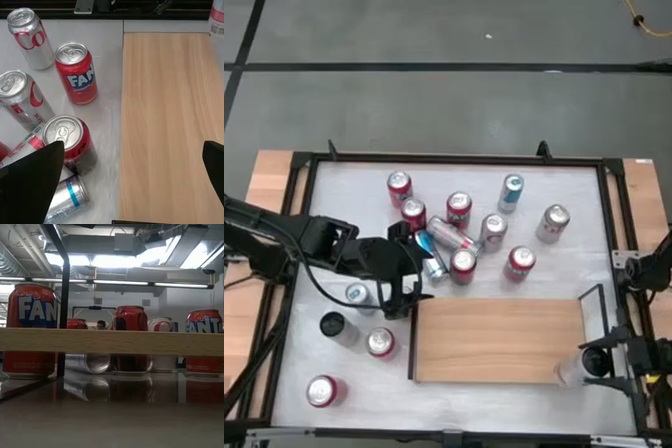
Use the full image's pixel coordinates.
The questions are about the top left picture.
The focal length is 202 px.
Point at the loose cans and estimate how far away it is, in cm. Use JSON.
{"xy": [75, 72], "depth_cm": 33.3}
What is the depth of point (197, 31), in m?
0.531
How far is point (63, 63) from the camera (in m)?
0.327
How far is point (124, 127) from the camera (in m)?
0.355
